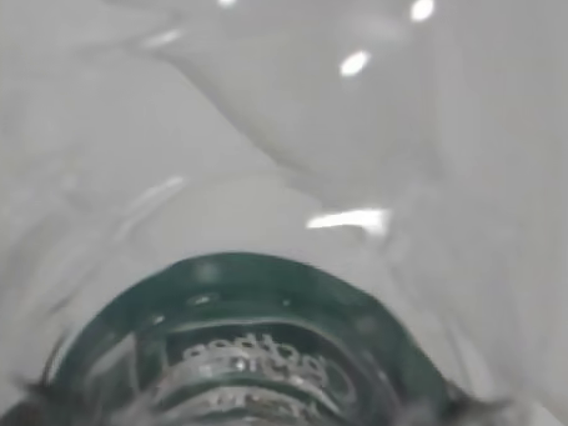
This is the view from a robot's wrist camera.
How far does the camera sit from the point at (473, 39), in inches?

17.1 in

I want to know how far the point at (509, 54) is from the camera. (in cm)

42.8 cm

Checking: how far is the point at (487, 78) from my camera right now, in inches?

17.4 in

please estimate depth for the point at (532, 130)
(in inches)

17.3 in

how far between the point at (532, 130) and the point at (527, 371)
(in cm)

20.9 cm

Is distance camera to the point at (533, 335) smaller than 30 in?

yes

